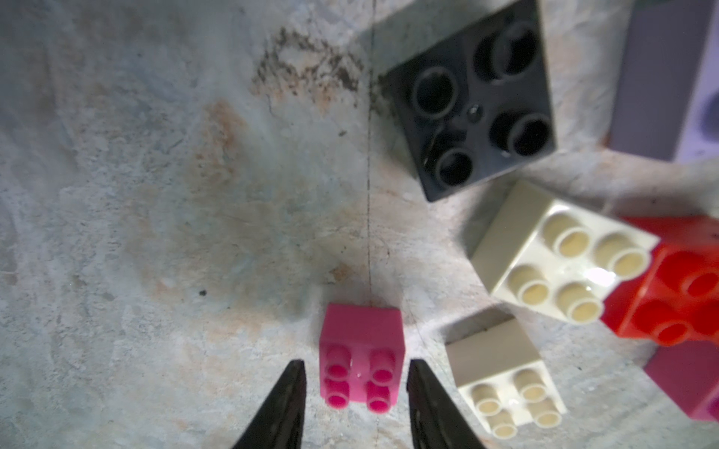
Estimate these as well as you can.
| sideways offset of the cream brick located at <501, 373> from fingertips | 5.4 cm to the right |
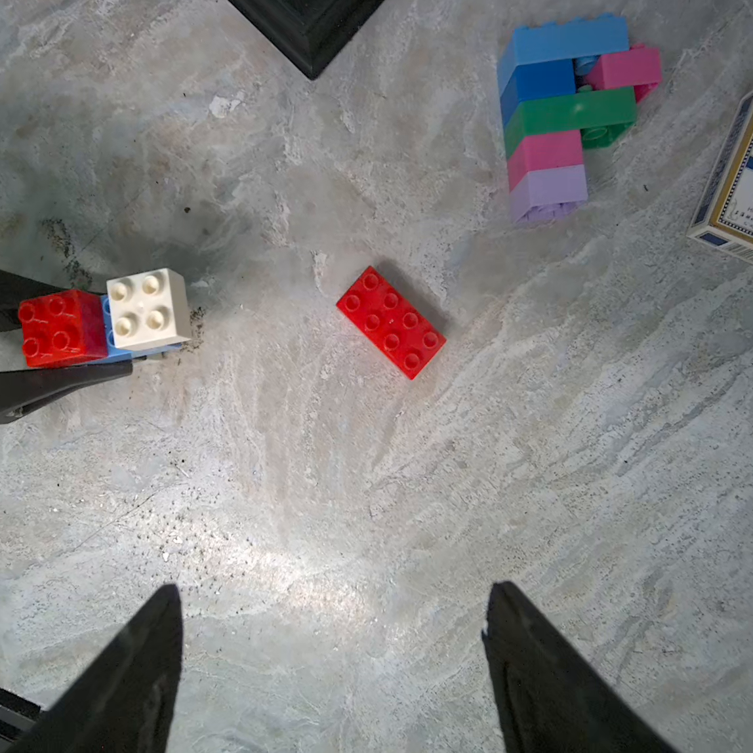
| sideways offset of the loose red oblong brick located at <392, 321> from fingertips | 3.7 cm to the right |
